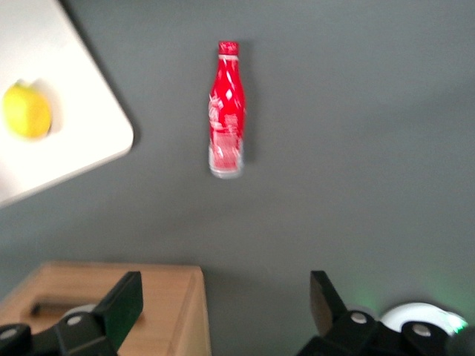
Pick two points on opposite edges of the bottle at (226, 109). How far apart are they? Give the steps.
True span ≈ 5.2 cm
Opposite edges: (208, 109), (245, 109)
Apparent span = 245 − 208 = 37 px
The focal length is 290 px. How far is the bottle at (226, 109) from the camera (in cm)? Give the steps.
Distance = focal length × true span ÷ apparent span = 290 × 5.2 ÷ 37 = 40.8 cm
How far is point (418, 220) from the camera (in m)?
0.519
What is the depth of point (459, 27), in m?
0.386
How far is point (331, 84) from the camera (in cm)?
42.0
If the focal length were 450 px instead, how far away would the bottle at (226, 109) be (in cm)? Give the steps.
Distance = focal length × true span ÷ apparent span = 450 × 5.2 ÷ 37 = 63.2 cm
